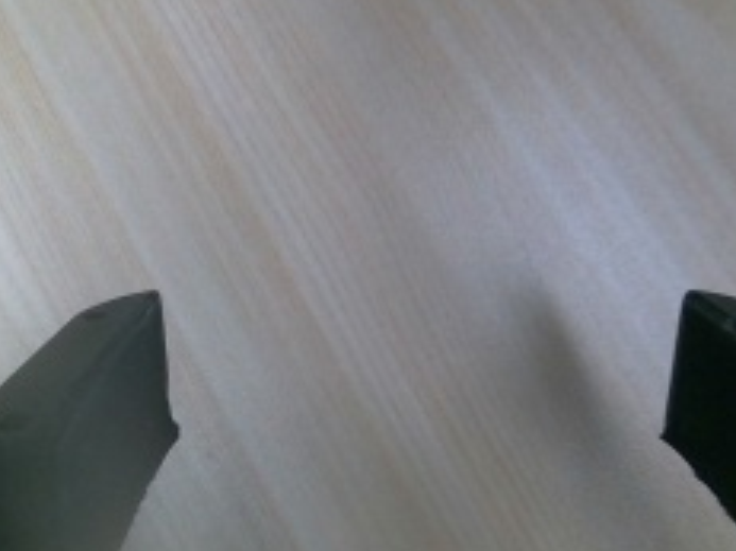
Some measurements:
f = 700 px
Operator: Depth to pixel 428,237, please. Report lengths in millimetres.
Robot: 149 millimetres
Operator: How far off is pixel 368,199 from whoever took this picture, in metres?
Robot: 0.150 metres
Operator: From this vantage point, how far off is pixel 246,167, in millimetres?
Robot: 152 millimetres
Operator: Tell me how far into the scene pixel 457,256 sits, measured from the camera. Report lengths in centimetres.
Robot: 14.9 centimetres
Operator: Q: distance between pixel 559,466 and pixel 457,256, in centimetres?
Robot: 5.0 centimetres
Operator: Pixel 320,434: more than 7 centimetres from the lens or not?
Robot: Yes
